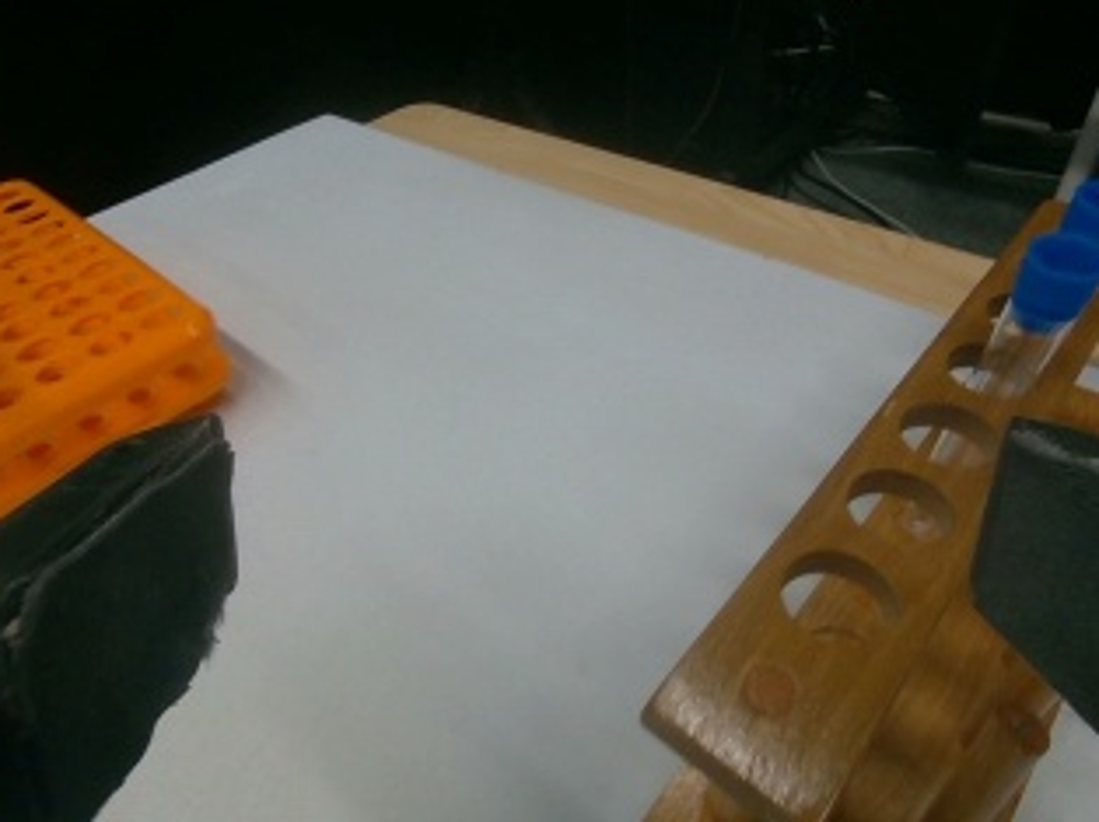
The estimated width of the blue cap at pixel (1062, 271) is 0.6 inches.
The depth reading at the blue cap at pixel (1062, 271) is 6.8 inches.
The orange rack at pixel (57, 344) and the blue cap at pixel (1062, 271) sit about 13.9 inches from each other.
